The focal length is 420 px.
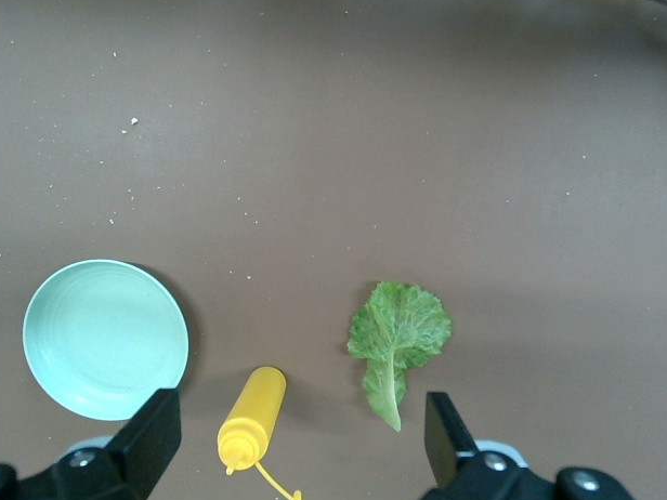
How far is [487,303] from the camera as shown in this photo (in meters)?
0.509

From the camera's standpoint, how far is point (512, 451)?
1.737 feet

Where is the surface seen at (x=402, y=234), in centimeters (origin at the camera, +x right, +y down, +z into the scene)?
(8.2, -1.9, 50.1)

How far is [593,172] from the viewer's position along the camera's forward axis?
1.600 feet

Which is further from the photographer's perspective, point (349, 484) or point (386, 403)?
point (349, 484)

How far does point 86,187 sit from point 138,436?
0.470 meters

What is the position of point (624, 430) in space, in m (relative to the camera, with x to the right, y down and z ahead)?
(0.367, 0.227, 0.523)

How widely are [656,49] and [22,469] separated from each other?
932 millimetres

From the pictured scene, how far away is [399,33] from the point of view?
47.4 centimetres

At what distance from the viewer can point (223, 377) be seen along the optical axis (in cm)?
52.5

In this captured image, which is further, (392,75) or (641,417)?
(641,417)

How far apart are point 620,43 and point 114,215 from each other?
62.4cm

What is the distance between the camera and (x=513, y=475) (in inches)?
3.91

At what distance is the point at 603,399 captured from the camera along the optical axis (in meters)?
0.520

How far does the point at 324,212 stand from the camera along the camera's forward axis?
0.499 m

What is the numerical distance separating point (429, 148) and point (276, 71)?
0.198m

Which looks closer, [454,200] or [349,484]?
[454,200]

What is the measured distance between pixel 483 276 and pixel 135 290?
0.422m

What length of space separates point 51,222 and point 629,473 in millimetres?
788

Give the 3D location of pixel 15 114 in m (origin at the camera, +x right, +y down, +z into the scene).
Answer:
(-0.376, -0.161, 0.491)

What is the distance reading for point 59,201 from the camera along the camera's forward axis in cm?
50.3
